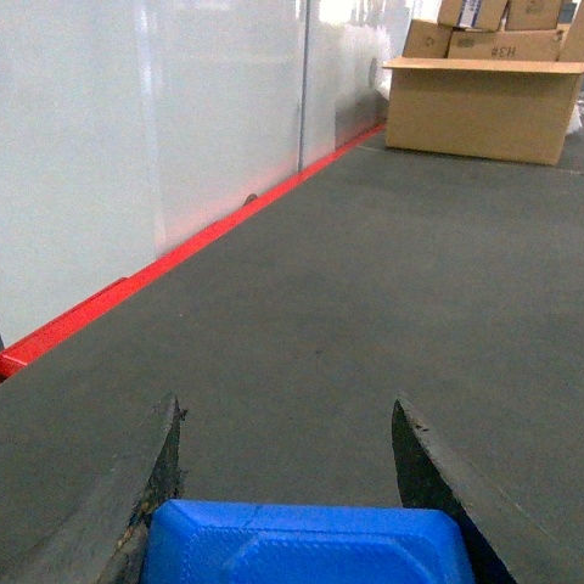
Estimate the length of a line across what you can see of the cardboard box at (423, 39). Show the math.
Actual span ≈ 10.7 cm
Endpoints: (408, 36), (448, 46)
Span in pixels = √((448 − 408)² + (46 − 36)²) = 41 px
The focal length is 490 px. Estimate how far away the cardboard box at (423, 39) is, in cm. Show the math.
Distance from the camera = focal length × actual span / span in pixels = 490 × 10.7 / 41 = 127.9 cm
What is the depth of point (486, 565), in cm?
6.3
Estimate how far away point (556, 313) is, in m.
0.61
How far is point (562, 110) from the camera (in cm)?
117.2
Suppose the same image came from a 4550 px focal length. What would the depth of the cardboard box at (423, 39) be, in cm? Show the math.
Distance from the camera = focal length × actual span / span in pixels = 4550 × 10.7 / 41 = 1187.4 cm
